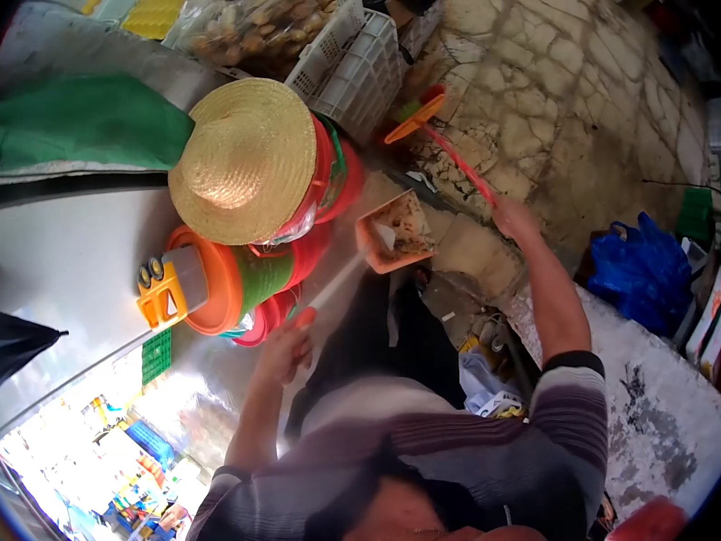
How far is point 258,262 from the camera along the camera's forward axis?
2.354ft

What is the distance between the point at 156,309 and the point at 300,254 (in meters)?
0.507

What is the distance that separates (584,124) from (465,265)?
3.396 feet

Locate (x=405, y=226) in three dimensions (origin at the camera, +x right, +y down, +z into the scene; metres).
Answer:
(0.173, -0.168, 1.040)

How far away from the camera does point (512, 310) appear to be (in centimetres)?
100.3

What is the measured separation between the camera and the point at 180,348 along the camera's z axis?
1.759 m

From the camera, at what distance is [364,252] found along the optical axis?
893mm

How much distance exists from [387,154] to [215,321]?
0.919m

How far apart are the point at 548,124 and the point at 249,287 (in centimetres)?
145.0

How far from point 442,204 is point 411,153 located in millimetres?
274

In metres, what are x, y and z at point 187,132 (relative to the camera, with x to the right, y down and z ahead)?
(-0.329, -0.259, 0.401)

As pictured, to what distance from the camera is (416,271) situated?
1.264 meters

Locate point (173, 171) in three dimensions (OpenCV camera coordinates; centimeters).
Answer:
(-41.9, -22.0, 48.6)

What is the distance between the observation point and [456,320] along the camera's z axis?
4.385 feet

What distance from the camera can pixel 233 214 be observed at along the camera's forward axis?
0.517 meters

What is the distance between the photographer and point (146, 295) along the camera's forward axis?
1.807ft

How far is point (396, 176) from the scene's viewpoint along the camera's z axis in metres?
1.070
